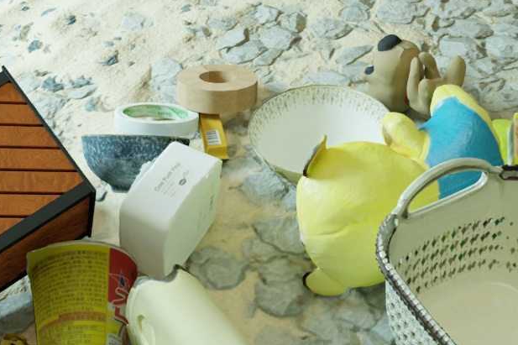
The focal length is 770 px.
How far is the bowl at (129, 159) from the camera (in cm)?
80.5
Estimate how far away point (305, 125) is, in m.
0.762
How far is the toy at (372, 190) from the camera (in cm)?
68.8
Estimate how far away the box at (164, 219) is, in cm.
74.0
